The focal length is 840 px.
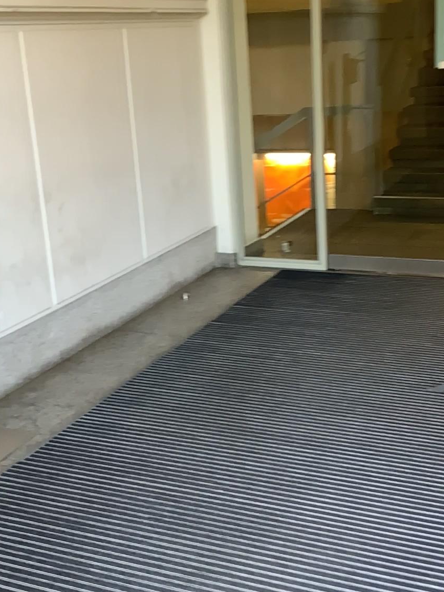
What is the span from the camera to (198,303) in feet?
16.3

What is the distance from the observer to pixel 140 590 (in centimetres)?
251

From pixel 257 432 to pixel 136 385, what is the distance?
0.78 metres

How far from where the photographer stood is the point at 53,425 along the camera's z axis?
11.8 ft

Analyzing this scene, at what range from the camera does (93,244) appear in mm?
4475

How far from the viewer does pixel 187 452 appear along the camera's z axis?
3305 millimetres

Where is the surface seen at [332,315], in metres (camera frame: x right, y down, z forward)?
(0.62, 0.11, 4.68)

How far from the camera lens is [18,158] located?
388 centimetres

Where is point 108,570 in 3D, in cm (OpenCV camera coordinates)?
(-35, 84, 261)

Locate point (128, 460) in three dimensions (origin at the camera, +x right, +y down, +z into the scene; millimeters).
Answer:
(-361, 636, 3275)

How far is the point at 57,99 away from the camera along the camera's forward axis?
4092 mm

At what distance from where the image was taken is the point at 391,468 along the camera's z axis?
10.1ft

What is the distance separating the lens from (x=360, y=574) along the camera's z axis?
8.22ft
